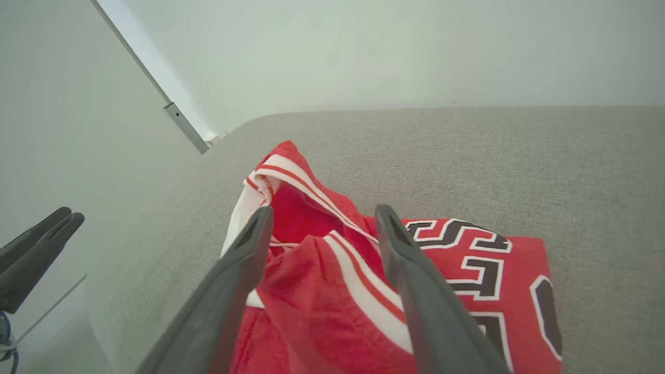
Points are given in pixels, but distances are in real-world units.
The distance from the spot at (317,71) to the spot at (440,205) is 52.9 centimeters.
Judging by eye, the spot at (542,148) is 23.3 centimeters from the camera.
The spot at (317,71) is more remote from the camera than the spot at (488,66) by 18.6 centimeters.
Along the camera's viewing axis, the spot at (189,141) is 114.2 centimeters out.
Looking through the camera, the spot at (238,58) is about 72.4 centimeters away.
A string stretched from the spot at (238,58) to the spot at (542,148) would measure 77.2 centimeters.
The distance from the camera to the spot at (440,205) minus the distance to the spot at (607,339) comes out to 9.8 centimeters.
